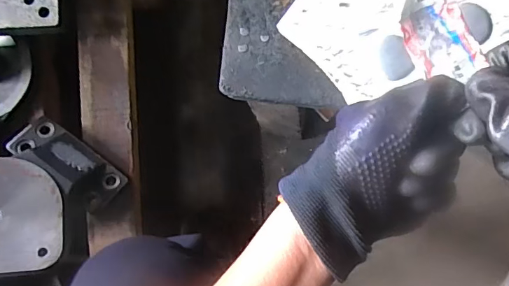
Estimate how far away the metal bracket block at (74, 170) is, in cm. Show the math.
Edges: (22, 129), (114, 197)
Real span ≈ 13.6 cm
Span in pixels = sqrt((114 - 22)^2 + (197 - 129)^2) = 114 px
Focal length ≈ 430 px
Distance from the camera = focal length * real span / span in pixels = 430 * 13.6 / 114 = 51.3 cm
